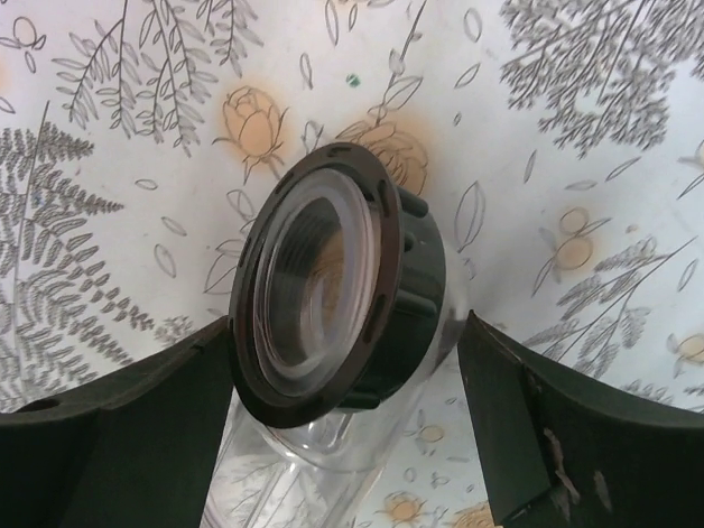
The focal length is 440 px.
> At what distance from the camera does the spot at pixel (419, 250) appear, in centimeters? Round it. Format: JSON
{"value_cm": 11}
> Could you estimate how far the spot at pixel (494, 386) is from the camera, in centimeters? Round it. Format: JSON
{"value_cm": 11}
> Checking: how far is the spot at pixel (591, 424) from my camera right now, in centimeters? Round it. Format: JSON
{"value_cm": 7}
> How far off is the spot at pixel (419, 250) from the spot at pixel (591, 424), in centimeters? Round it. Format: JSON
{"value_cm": 5}
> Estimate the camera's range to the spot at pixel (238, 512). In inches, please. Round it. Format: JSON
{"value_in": 8}
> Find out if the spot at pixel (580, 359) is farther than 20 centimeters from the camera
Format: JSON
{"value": false}
